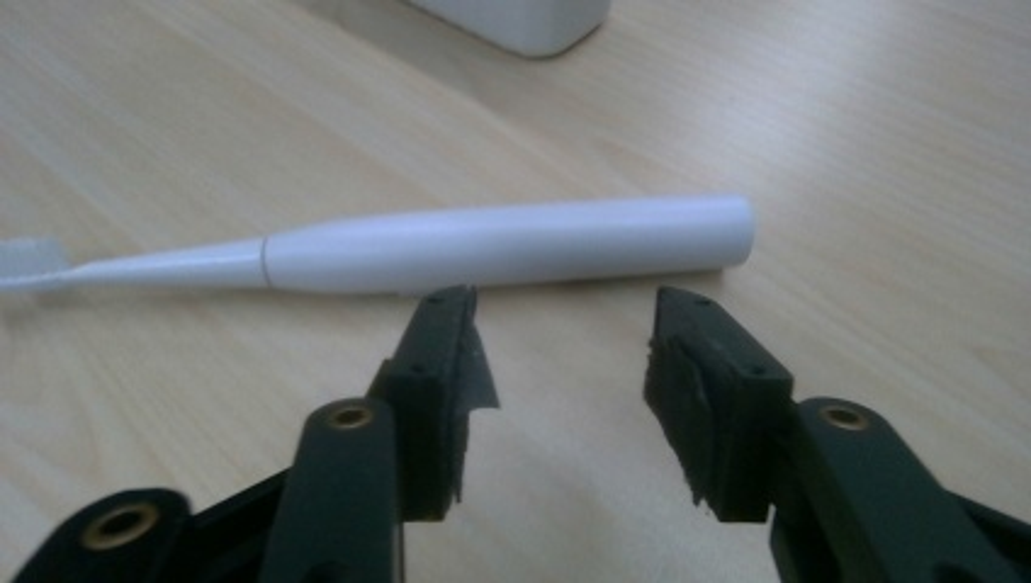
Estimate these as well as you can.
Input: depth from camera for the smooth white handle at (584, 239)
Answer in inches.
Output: ~6.5 in.
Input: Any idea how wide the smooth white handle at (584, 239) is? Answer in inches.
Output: ~0.9 in.
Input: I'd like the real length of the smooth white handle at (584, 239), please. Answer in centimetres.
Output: ~15.0 cm.
